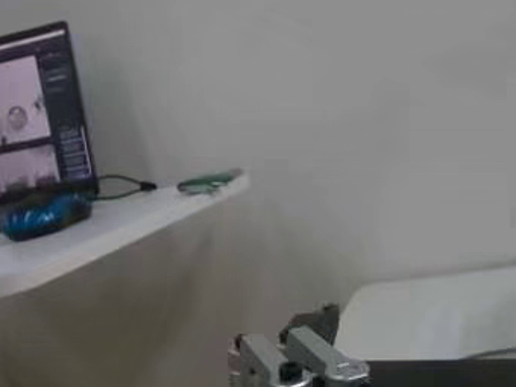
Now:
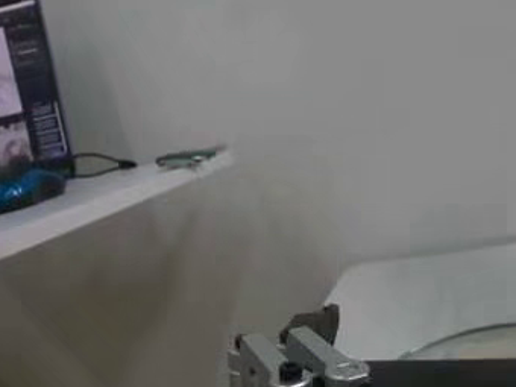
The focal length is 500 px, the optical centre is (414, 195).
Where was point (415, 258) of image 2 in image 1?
[424, 280]
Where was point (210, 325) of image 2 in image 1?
[224, 342]
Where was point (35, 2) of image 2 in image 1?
[65, 31]
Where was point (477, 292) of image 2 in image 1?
[485, 315]
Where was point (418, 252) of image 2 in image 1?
[427, 273]
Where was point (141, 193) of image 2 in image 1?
[163, 219]
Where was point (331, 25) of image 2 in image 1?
[345, 53]
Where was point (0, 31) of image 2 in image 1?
[32, 59]
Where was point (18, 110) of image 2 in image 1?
[47, 133]
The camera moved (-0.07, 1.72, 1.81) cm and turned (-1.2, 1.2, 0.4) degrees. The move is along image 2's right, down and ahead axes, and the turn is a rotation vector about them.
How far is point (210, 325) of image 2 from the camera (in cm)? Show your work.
Same point in image 1: (224, 342)
Lens distortion: small
With the camera's turn undone = (224, 342) rotated by (1.2, -1.2, -0.4) degrees = (214, 333)
Shift in y = 333 − 325 = 8 px, too small to triangulate
Depth ≈ 82.3 cm
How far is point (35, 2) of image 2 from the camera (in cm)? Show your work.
Same point in image 1: (65, 31)
Lens distortion: too large to triangulate
Depth ≈ 65.7 cm
